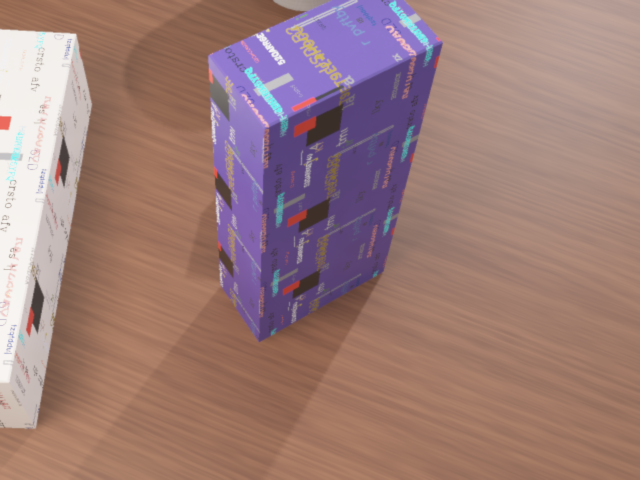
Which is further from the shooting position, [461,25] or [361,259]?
[461,25]

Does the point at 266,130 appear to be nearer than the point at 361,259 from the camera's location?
Yes

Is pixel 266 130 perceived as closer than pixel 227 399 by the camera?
Yes

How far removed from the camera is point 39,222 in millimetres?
480

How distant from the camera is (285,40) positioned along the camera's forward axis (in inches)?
14.88

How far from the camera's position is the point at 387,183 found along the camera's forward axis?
459mm

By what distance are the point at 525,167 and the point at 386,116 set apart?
216mm

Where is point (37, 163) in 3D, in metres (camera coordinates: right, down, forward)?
(-0.146, -0.040, 0.497)

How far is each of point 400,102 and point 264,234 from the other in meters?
0.083

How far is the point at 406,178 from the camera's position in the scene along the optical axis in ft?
1.534

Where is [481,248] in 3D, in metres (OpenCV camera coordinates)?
(0.095, 0.005, 0.565)

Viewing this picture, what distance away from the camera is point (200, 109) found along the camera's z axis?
60.2 centimetres

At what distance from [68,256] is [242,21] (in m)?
0.204

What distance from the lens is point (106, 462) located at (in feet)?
1.599

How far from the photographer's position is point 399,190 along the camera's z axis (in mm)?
474

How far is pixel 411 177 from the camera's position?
587 millimetres

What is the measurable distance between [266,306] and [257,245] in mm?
62
